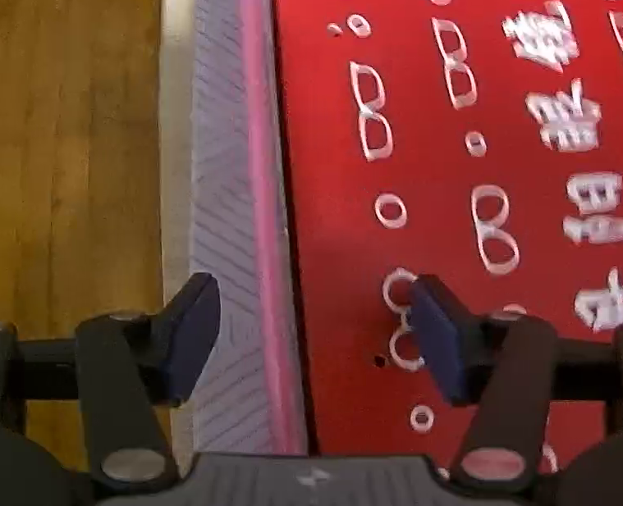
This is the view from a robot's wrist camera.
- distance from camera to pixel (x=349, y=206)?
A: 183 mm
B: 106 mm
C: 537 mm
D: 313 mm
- A
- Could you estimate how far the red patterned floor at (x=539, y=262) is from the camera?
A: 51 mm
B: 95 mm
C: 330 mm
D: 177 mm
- D
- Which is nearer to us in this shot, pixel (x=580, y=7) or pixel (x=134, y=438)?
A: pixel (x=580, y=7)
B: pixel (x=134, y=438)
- B
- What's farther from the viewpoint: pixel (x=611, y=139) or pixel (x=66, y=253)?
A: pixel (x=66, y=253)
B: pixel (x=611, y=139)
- A
